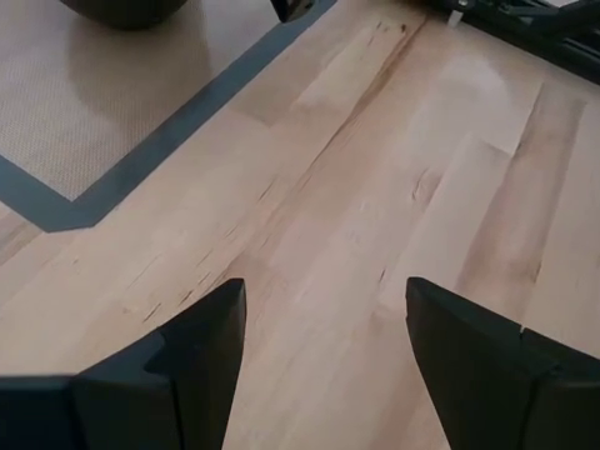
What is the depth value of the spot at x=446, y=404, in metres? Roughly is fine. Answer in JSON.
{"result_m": 0.08}
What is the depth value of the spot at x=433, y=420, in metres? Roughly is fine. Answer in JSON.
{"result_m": 0.23}
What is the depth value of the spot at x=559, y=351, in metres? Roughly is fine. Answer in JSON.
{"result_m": 0.07}
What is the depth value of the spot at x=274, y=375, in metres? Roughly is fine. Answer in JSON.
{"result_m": 0.23}
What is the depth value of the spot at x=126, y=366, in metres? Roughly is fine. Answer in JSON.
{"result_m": 0.06}
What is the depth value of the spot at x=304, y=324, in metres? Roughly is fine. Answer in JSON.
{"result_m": 0.25}
